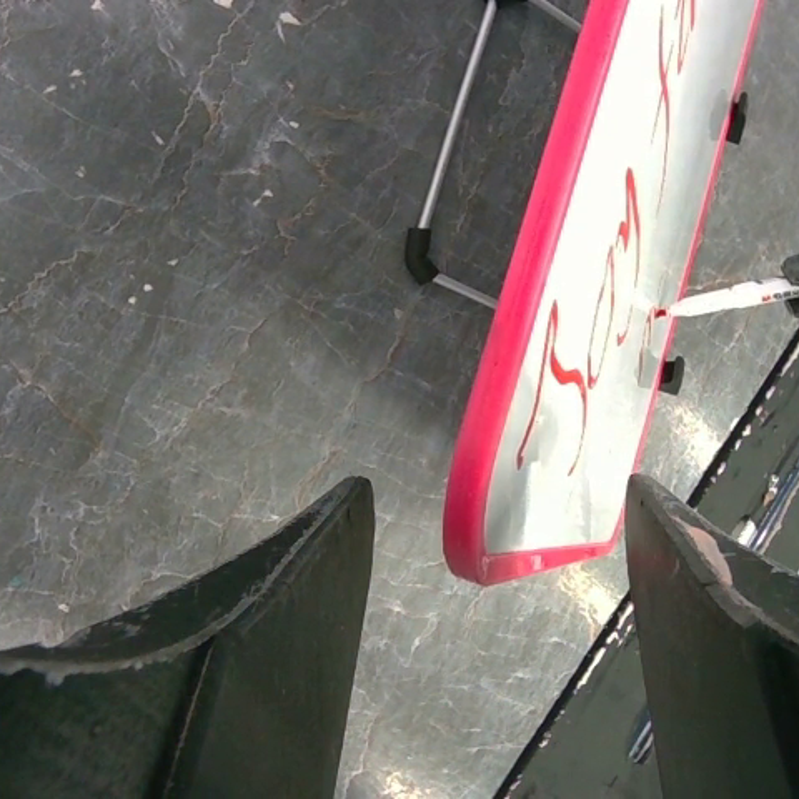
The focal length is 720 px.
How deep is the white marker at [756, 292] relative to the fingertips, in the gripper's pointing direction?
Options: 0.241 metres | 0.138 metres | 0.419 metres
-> 0.138 metres
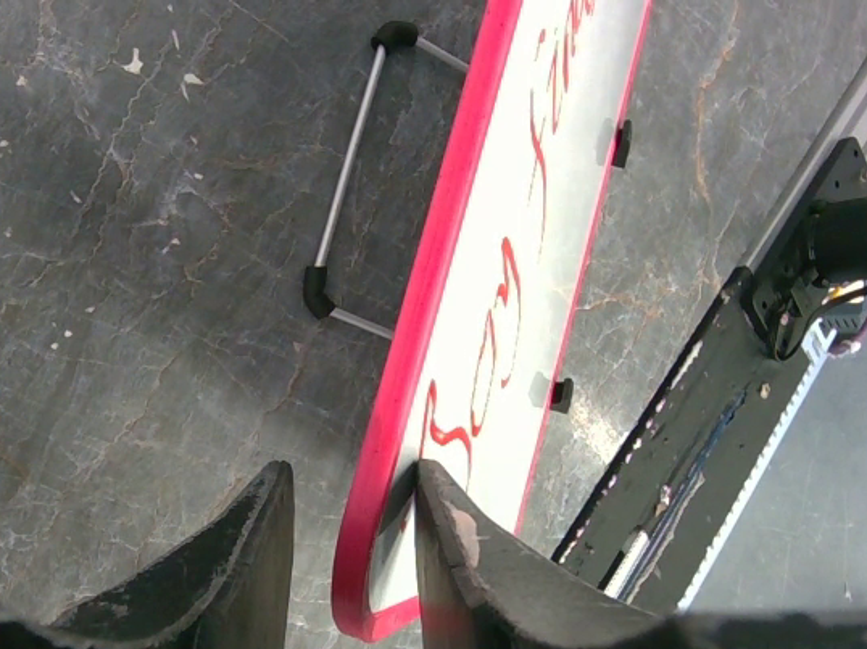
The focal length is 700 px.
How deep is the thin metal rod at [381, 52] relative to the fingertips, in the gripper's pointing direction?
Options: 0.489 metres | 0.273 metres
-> 0.273 metres
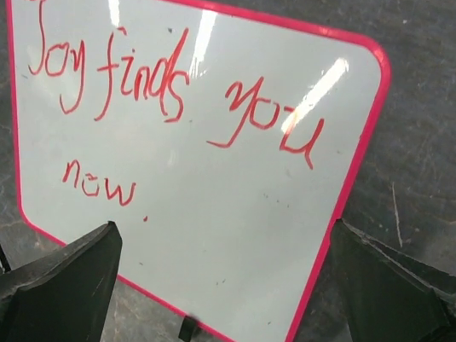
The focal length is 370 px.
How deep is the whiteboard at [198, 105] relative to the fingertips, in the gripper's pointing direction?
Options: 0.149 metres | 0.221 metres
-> 0.149 metres
